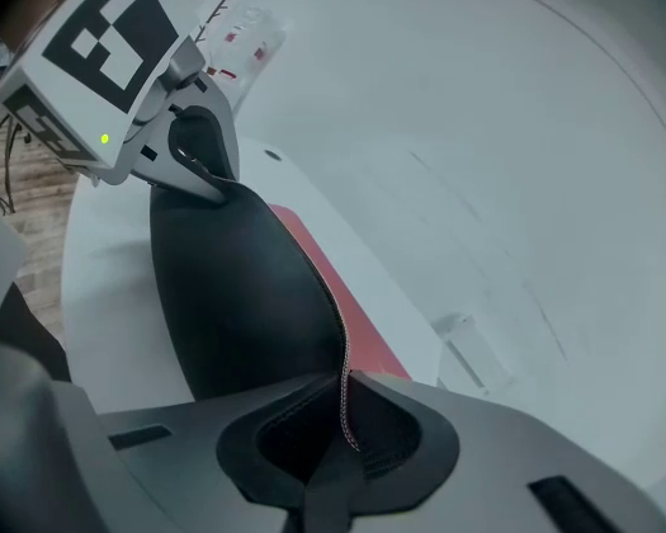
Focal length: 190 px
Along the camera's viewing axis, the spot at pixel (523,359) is 446 millimetres out.
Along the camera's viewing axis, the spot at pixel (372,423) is 75 millimetres out.
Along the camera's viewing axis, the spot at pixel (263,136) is 878 millimetres out.
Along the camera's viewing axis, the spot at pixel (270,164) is 525 millimetres out.
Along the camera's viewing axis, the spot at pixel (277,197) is 409 millimetres out.
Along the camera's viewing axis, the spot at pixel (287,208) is 391 millimetres out.
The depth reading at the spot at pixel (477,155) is 457 millimetres.
